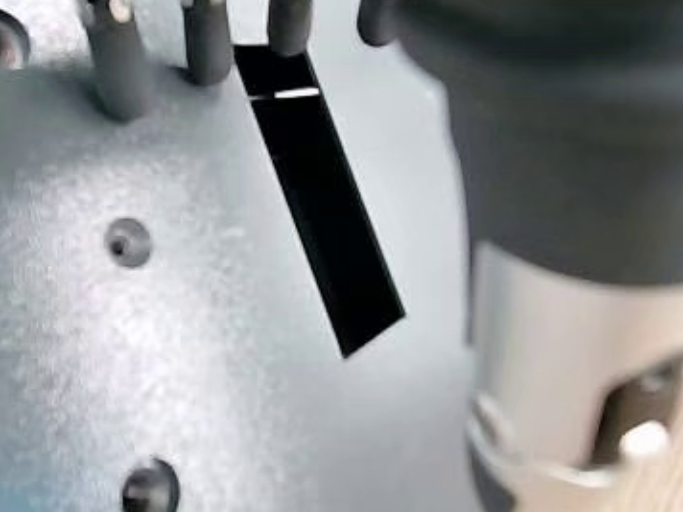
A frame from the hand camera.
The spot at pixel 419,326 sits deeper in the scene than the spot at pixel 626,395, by 0.13 meters.
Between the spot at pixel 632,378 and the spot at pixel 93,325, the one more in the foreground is the spot at pixel 632,378.
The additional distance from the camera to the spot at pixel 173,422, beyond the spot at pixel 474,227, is 0.06 meters.
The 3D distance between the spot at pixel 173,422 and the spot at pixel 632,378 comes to 0.10 meters.
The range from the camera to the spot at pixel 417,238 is 0.21 meters.
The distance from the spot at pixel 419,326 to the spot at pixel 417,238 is 0.03 meters.
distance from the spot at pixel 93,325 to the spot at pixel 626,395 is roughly 0.10 meters
